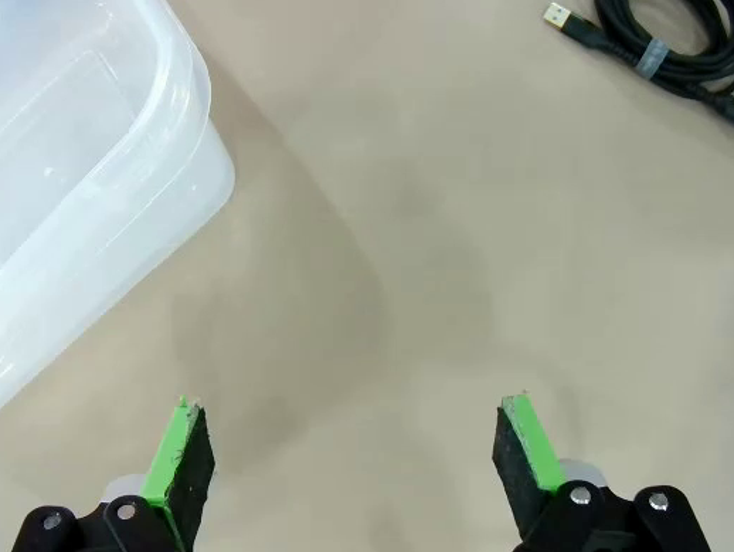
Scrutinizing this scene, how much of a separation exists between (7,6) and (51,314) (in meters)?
0.190

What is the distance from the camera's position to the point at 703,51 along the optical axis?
0.753 ft

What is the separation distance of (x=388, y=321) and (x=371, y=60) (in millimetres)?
139

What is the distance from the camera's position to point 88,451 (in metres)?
0.249

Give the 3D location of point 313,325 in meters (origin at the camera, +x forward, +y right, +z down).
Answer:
(0.247, -0.026, 0.024)

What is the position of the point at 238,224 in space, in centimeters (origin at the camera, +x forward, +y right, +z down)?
(25.6, -6.5, -2.6)

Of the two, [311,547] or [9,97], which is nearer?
[311,547]

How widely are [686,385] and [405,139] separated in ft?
0.634

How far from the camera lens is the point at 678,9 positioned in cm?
24.9

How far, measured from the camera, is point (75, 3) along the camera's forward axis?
24.2 cm

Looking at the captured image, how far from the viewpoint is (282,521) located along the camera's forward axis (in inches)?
9.32

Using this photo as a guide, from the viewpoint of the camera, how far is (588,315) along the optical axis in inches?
9.27

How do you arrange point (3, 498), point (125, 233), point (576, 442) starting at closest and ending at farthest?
point (125, 233) → point (576, 442) → point (3, 498)

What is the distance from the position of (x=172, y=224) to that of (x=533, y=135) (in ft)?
0.593

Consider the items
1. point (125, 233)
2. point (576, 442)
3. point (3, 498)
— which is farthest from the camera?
point (3, 498)

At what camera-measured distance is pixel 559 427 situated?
23.1 centimetres

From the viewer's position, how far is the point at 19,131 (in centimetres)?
26.4

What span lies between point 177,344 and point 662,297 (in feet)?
0.821

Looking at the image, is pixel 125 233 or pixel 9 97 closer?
pixel 125 233

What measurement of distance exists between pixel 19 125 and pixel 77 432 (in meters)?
0.193

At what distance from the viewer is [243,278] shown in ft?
0.829

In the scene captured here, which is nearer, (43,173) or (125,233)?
(125,233)

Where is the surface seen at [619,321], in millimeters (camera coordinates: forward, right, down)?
(234, 125, 22)
